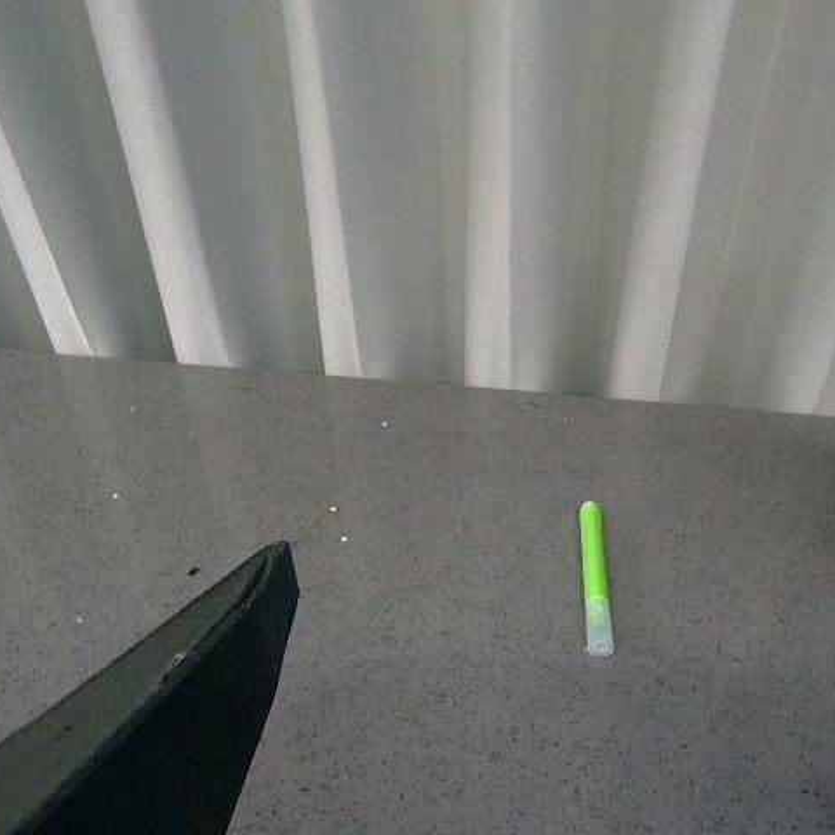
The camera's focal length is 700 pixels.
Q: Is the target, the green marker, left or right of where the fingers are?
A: right
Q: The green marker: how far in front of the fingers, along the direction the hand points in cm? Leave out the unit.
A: 24.9
